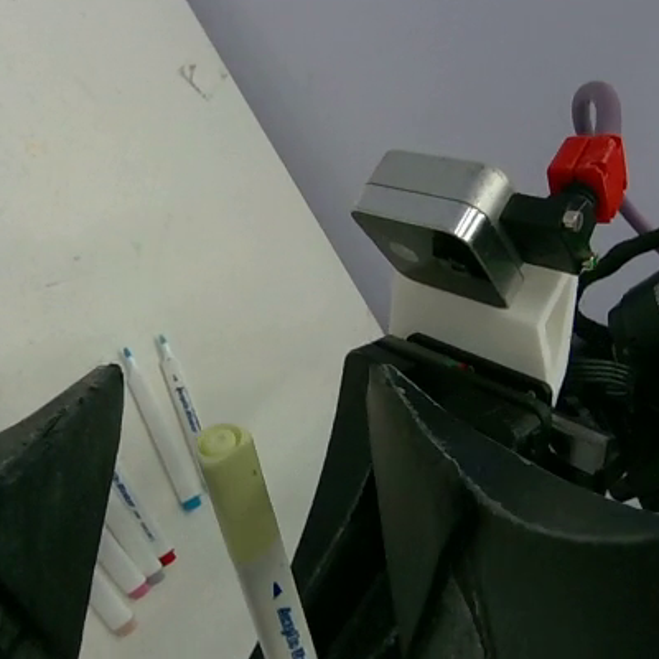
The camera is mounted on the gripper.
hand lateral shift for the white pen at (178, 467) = Left by 6.3 cm
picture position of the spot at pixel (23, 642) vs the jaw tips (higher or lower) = Lower
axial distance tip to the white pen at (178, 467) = 10.0 cm
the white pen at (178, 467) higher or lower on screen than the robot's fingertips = Lower
